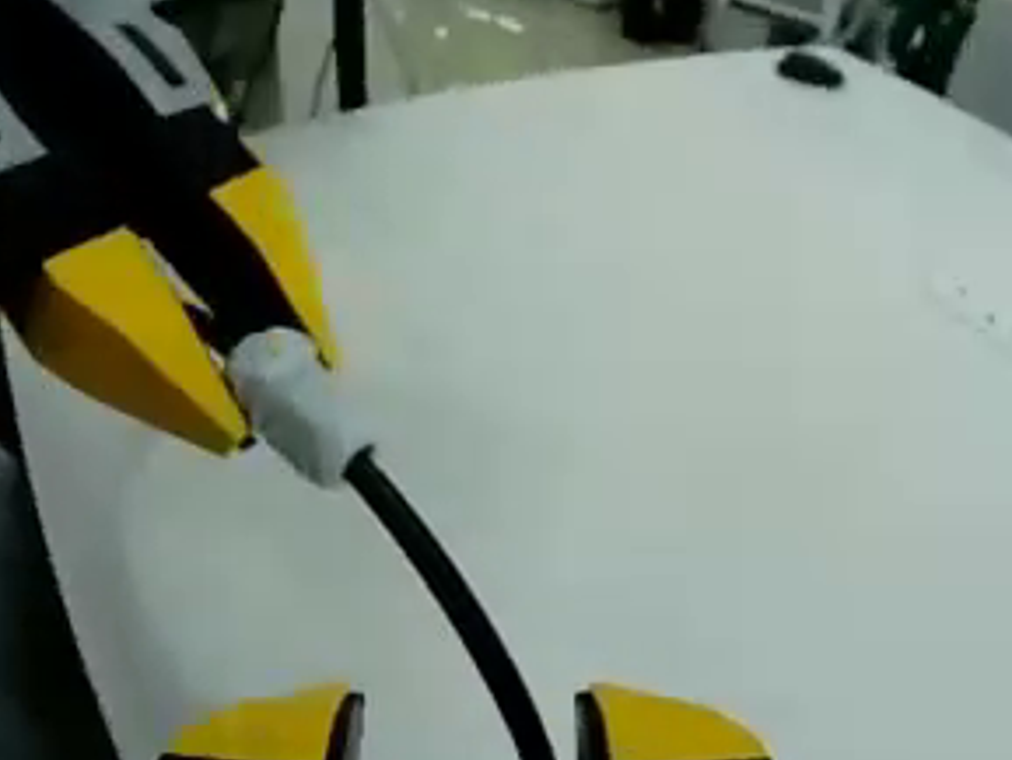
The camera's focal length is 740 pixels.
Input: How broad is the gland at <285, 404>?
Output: 1.7 centimeters
